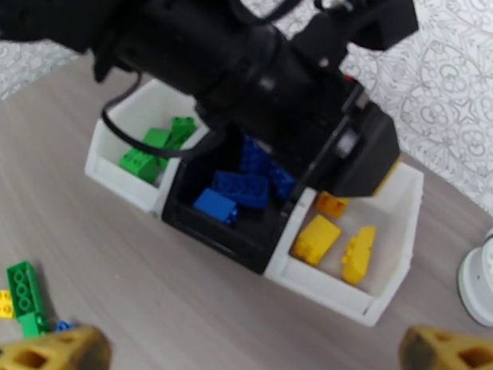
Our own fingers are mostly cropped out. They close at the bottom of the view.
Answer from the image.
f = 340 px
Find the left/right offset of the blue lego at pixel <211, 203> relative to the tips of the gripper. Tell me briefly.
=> 52 mm left, more or less.
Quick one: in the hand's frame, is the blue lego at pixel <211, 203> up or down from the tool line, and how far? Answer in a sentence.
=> The gripper should go 90 mm down.
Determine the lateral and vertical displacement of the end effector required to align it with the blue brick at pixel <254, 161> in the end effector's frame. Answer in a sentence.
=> You'd move 8 mm left and 67 mm down.
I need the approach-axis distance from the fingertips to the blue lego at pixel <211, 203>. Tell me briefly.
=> Estimated 246 mm.
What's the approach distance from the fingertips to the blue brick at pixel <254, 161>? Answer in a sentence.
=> That'd be 305 mm.
